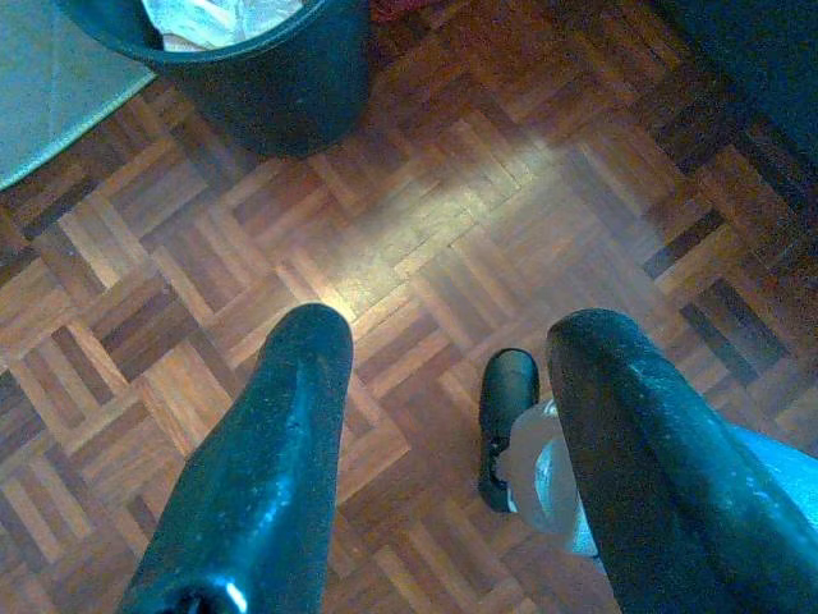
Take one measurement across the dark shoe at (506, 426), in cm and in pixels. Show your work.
True size ~ 19.0 cm
Endpoints: (497, 510), (515, 350)
Size in pixels = sqrt((515 - 497)**2 + (510 - 350)**2) = 161 px
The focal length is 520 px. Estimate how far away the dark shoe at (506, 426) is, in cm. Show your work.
Depth = focal length * true size / size in pixels = 520 * 19.0 / 161 = 61.4 cm
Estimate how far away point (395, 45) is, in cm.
70.5
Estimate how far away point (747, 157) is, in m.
0.659
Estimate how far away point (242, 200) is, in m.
0.704
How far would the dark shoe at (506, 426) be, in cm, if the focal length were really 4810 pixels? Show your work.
Depth = focal length * true size / size in pixels = 4810 * 19.0 / 161 = 567.6 cm
